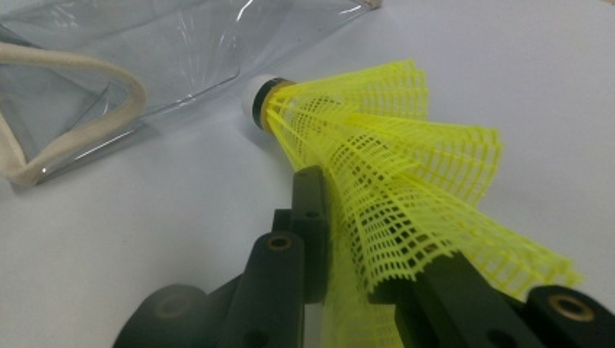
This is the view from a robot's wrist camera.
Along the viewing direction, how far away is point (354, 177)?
Approximately 0.086 meters.
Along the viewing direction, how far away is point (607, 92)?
Approximately 0.168 meters.
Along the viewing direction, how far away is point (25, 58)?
Approximately 0.101 meters.
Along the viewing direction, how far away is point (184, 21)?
Approximately 0.232 meters.
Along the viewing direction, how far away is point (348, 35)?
Approximately 0.212 meters.
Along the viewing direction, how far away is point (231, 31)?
Approximately 0.220 meters.
